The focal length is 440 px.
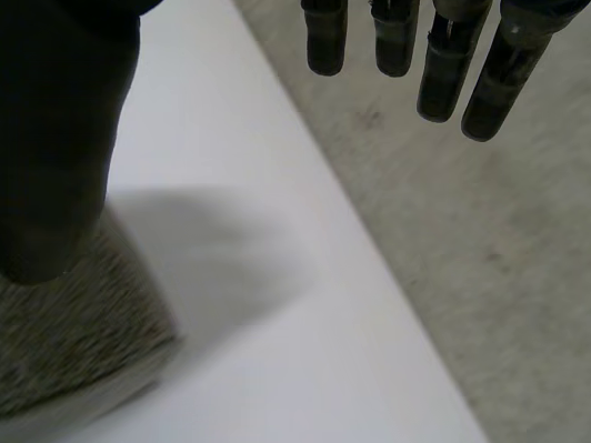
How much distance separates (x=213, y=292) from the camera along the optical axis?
9.27 inches

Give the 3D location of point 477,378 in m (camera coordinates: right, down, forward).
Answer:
(0.201, 0.174, 0.472)

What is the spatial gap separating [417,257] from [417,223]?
0.124 ft

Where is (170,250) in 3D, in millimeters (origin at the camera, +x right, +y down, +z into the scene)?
(-64, 15, 226)

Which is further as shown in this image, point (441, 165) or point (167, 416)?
point (441, 165)

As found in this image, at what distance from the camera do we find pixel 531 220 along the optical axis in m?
0.436

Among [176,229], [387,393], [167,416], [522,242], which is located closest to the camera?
[167,416]

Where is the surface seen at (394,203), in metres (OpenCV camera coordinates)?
(0.113, -0.020, 0.495)

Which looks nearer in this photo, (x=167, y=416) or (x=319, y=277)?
(x=167, y=416)

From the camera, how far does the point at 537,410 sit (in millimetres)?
448

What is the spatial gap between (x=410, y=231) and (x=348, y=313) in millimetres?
174

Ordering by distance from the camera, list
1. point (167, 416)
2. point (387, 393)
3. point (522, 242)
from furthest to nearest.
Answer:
point (522, 242)
point (387, 393)
point (167, 416)

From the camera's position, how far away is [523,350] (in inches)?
17.69

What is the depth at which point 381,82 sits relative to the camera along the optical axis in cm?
49.0

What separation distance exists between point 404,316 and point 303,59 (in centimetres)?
32.1

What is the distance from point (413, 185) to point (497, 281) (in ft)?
0.443

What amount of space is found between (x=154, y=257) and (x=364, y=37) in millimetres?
384

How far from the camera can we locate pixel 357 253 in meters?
0.442

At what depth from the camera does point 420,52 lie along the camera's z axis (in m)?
0.466

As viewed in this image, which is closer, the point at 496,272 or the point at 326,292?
the point at 326,292

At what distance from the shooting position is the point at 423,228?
0.483m

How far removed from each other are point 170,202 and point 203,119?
0.105 metres

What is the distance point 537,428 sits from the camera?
450 mm
